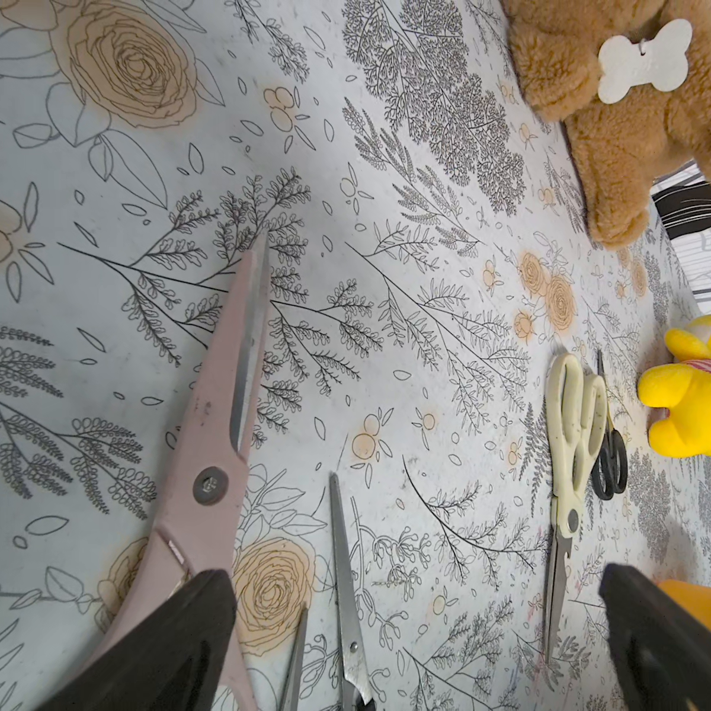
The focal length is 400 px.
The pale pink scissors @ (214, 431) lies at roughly 13.5 cm from the camera.
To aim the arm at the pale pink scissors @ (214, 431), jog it 6.5 cm to the left and 0.6 cm up.
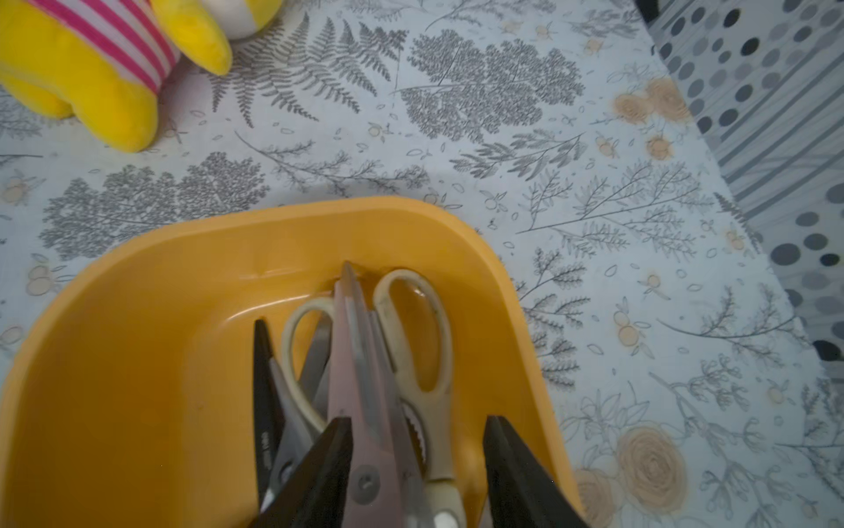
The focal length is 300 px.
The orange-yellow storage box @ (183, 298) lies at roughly 12.3 cm from the camera.
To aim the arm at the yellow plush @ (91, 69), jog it 15.9 cm to the left and 10.2 cm up.
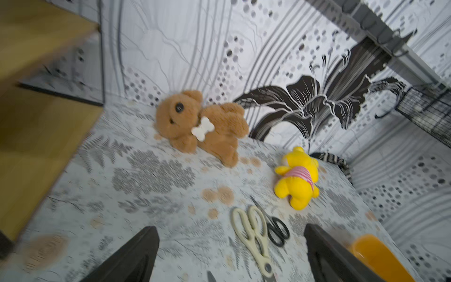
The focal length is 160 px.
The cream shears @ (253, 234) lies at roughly 32.0 cm from the camera.
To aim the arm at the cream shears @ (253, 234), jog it 5.2 cm to the right and 21.3 cm down.
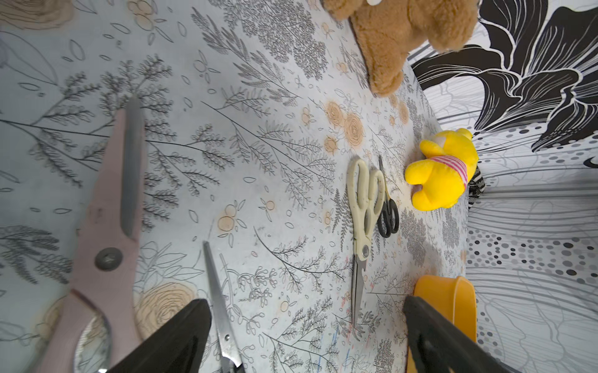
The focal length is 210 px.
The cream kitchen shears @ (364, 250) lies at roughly 27.4 cm from the camera.
